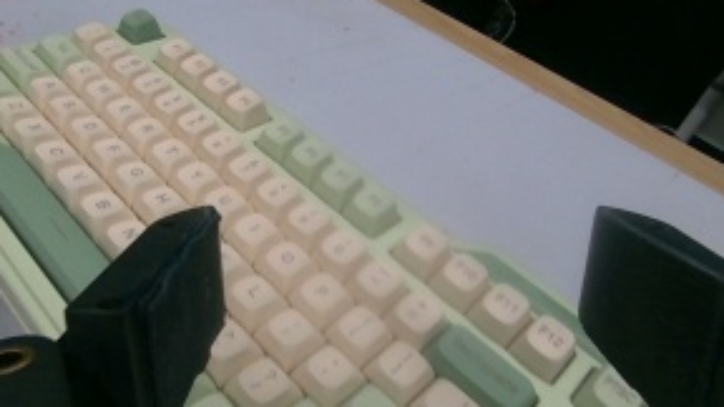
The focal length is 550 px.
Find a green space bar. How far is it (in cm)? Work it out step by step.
Position in the image: (69, 257)
Edge pixels: (13, 230), (55, 198)
Size in the image = √((55 − 13)² + (230 − 198)²) = 53 px
Real size ≈ 1.8 cm
Depth = focal length × real size ÷ size in the image = 550 × 1.8 ÷ 53 = 18.7 cm
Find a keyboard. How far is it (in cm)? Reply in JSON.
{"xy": [408, 400], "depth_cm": 17.2}
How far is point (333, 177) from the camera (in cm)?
23.1
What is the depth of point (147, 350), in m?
0.067
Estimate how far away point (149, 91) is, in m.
0.256
